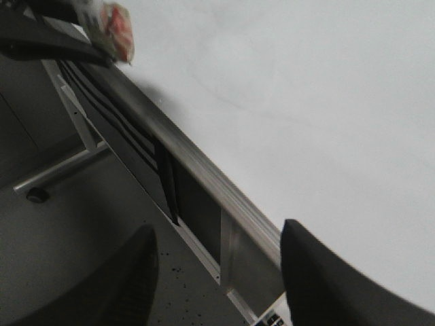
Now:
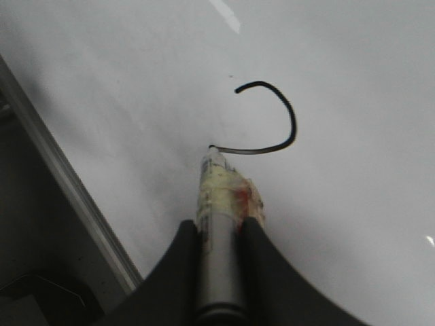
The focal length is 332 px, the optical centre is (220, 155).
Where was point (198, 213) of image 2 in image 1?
moved
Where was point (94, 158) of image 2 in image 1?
[159, 55]
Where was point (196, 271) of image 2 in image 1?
on the gripper
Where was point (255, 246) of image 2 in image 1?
on the gripper
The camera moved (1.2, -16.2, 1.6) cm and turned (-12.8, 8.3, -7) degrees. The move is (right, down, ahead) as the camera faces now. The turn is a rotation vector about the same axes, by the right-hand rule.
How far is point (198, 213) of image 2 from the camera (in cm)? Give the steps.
In image 1: it moved, so can't triangulate
Depth ≈ 11.0 cm
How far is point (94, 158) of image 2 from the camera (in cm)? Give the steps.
In image 1: (159, 55)
Lens distortion: small
Without the rotation = (159, 55) rotated by (12.8, -8.3, 7) degrees = (118, -50)
Disparity in y = -50 − 158 = -208 px
Pixels from centre = -50 − 155 = -205 px
Depth = (focal length × move down − pixels from centre × move ahead) / disparity = (332 × (-16.2) − (-205) × 1.6) / (-208) = (-5378.4 − (-328)) / (-208) = -5050.4 / (-208) = 24.3 cm
